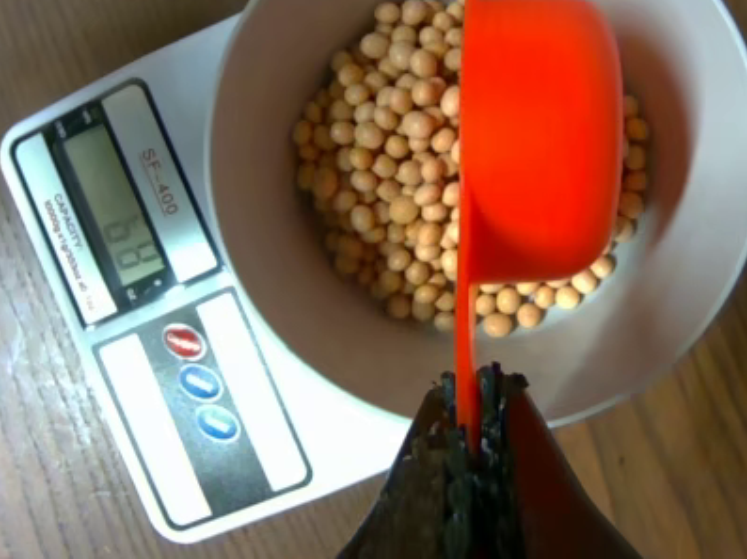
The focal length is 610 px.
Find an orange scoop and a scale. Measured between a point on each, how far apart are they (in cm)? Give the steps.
Orange scoop: pixel (542, 85), depth ~ 10.4 cm
Scale: pixel (245, 437), depth ~ 19.6 cm
Gap in the image plane ~ 12.5 cm
Depth gap = 19.6 - 10.4 = 9.2 cm
Distance = sqrt(gap in the image plane**2 + depth gap**2) = sqrt(12.5**2 + 9.2**2) = 15.5 cm
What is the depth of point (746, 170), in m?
0.128
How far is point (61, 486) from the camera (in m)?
0.217
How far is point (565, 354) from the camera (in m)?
0.152
